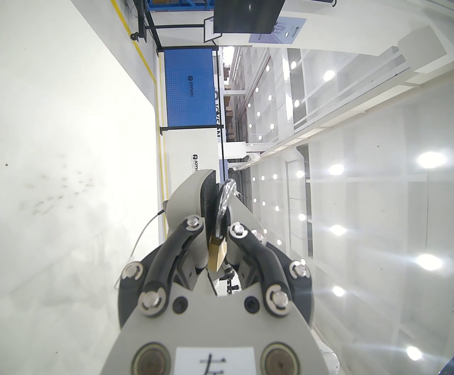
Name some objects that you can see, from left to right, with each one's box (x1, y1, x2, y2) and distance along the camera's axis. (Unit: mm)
- blue partition panel: [164, 49, 216, 127]; 3150 mm
- black monitor: [214, 0, 285, 34]; 2006 mm
- ceiling light: [323, 70, 335, 82]; 4553 mm
- ceiling light: [329, 164, 344, 175]; 5125 mm
- ceiling light: [330, 225, 346, 236]; 5186 mm
- ceiling light: [333, 286, 345, 297]; 5175 mm

